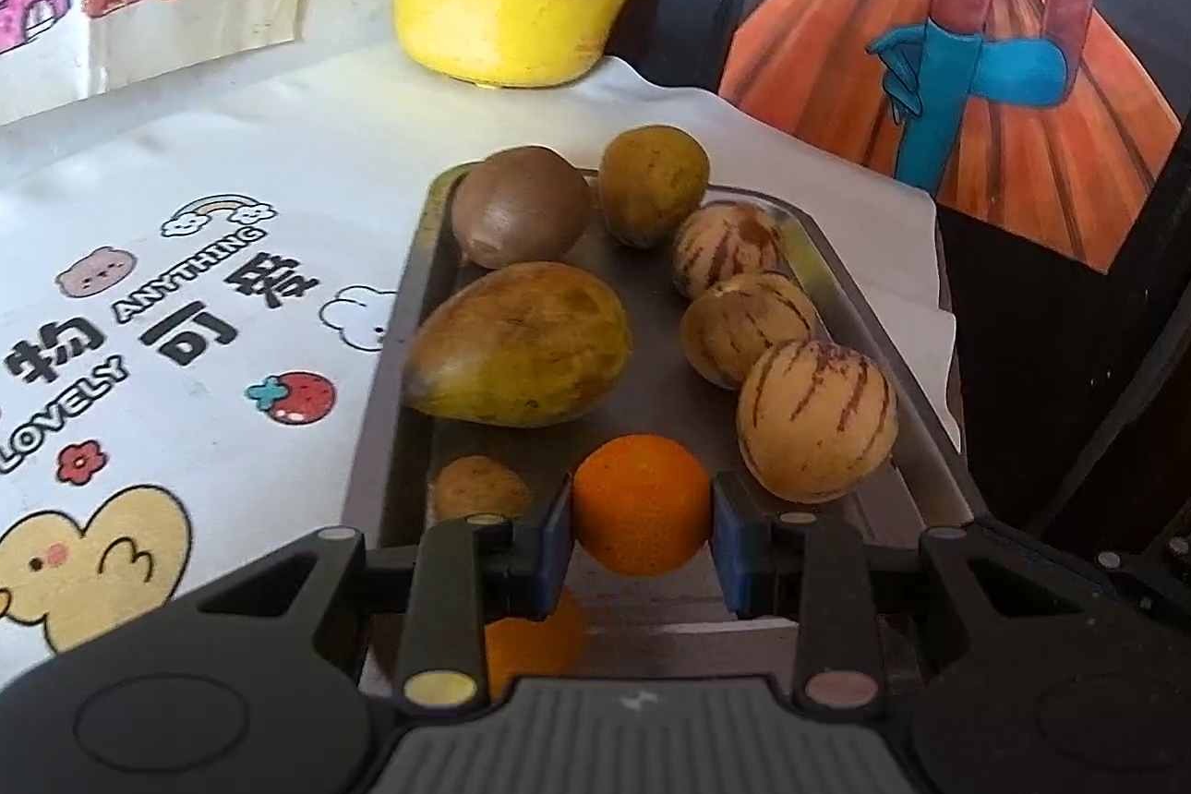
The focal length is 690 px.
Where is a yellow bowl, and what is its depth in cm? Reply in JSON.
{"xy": [508, 28], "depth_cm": 43.5}
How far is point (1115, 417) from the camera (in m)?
0.868
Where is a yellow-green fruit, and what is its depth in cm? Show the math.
Location: (534, 344)
Edge pixels: (414, 339), (631, 349)
Size in the image = sqrt((631 - 414)**2 + (349 - 339)**2) = 217 px
Actual size ~ 6.6 cm
Distance from the camera = focal length * actual size / size in the image = 690 * 6.6 / 217 = 21.0 cm
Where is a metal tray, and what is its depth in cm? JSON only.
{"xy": [672, 623], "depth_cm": 17.3}
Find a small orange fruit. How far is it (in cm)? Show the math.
Location: (642, 494)
Edge pixels: (641, 434), (641, 575)
Size in the image = 575 - 434 = 141 px
Actual size ~ 3.0 cm
Distance from the camera = focal length * actual size / size in the image = 690 * 3.0 / 141 = 14.7 cm
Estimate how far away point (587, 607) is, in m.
0.172
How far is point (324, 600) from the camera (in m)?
0.074
